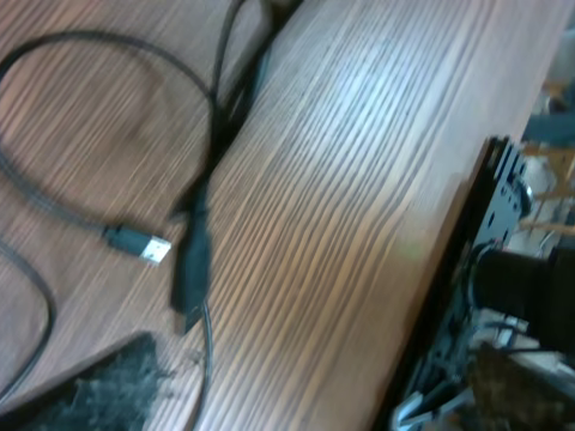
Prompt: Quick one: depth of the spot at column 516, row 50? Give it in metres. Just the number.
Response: 0.408

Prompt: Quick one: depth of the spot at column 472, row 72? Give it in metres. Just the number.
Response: 0.369

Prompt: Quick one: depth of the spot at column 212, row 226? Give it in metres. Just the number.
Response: 0.245

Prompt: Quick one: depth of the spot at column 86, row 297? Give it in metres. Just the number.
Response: 0.212

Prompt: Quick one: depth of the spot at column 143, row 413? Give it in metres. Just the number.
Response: 0.088

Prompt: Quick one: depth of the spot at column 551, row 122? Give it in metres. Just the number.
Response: 1.320

